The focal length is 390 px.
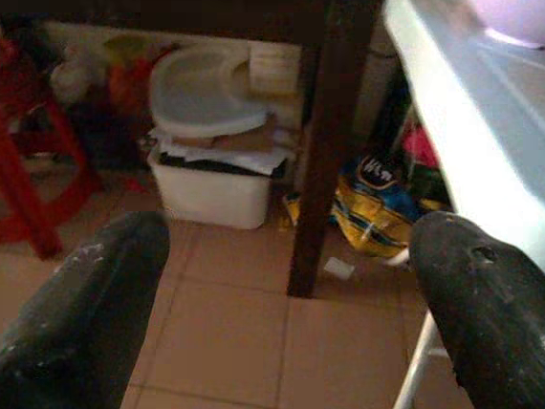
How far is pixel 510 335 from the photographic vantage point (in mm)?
63

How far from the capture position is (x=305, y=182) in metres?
0.701

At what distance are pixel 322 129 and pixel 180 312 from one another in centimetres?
53.6

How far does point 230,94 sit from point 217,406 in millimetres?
748

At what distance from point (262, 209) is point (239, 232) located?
97mm

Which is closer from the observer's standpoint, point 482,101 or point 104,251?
point 104,251

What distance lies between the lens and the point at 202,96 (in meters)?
1.029

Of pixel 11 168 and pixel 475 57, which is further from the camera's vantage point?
pixel 11 168

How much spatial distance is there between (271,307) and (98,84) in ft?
2.644

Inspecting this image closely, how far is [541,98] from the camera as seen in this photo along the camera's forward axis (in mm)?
225

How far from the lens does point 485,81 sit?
0.242 metres

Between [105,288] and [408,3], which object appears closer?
[105,288]

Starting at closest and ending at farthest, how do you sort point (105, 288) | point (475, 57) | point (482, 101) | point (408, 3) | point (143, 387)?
point (105, 288) → point (482, 101) → point (475, 57) → point (408, 3) → point (143, 387)

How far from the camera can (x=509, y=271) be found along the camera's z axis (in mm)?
70

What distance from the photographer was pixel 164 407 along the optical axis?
74.1cm

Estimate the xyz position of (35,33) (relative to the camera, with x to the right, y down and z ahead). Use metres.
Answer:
(-0.630, -0.455, 1.027)

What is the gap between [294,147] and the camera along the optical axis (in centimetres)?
95.0

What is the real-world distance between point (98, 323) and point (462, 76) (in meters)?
0.256

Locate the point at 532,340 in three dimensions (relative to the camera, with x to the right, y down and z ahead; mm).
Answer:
(40, 21, 60)

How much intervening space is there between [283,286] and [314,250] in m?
0.173

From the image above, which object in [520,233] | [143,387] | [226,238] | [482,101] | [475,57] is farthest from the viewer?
[226,238]

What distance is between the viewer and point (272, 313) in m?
0.891

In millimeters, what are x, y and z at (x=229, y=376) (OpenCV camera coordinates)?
(-87, 355, 793)
